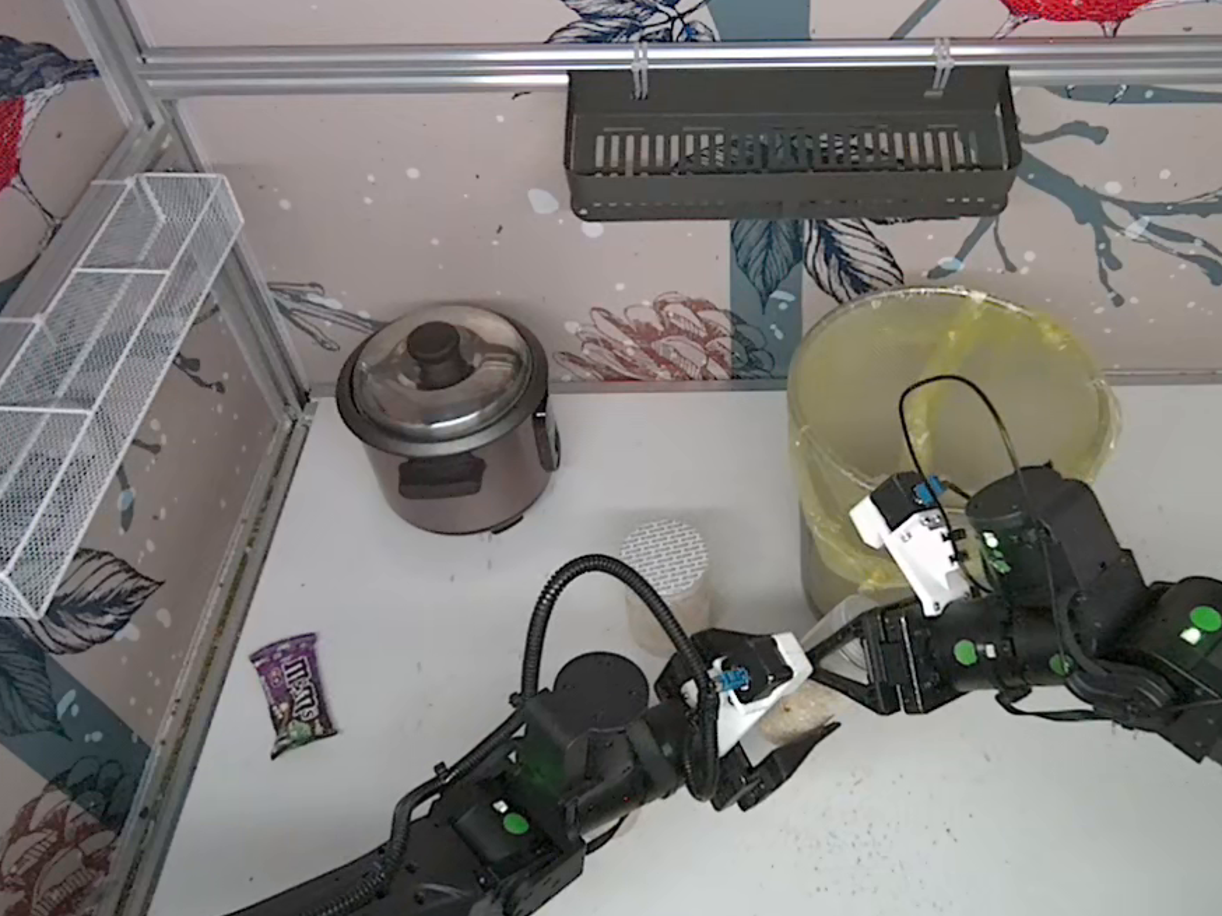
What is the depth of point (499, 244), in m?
1.14
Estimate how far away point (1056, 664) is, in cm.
58.0
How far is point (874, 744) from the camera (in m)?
0.93
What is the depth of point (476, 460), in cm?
98.5
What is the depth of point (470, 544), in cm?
109.1
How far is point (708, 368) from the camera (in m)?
1.27
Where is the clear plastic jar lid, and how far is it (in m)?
(1054, 814), 0.899 m
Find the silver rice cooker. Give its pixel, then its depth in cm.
(448, 403), 98.2 cm
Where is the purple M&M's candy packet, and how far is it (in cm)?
(290, 670), 97.7 cm
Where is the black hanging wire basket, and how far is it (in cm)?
(643, 147), 95.6 cm
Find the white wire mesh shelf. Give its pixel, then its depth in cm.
(165, 227), 95.1 cm
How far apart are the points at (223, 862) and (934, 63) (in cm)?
94.9
